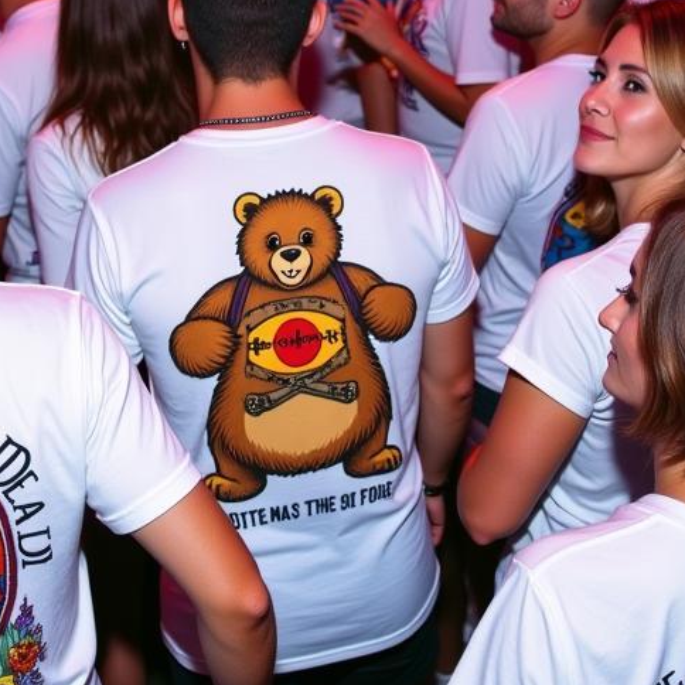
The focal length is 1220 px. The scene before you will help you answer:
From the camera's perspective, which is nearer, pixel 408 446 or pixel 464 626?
pixel 408 446

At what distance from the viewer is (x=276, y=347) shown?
1906 mm

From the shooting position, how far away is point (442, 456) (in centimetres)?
234

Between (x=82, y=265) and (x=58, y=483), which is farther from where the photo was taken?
(x=82, y=265)

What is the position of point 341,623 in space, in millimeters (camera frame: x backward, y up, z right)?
(-2088, -464, -4)

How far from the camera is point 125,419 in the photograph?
1.42 metres

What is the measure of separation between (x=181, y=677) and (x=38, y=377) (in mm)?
938

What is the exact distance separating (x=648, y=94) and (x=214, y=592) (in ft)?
3.60

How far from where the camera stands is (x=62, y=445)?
1.40 metres

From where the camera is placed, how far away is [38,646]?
1510mm

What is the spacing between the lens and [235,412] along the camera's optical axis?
193 cm

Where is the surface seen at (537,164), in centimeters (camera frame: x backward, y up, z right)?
(-253, 37, 40)

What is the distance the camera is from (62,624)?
5.06ft

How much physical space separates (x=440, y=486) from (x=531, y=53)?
118cm

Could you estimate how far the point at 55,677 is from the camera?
61.0 inches

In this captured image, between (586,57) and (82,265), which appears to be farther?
(586,57)

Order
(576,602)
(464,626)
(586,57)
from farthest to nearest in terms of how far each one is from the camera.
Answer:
(464,626) > (586,57) > (576,602)

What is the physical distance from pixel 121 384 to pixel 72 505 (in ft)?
0.53

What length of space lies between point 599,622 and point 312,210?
814mm

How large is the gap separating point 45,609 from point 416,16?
8.18 ft

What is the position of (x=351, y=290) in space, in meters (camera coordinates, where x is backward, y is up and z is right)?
(-1.93, 0.08, 0.01)

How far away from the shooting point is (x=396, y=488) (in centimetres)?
209

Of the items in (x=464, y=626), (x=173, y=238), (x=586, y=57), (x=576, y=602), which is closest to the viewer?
(x=576, y=602)
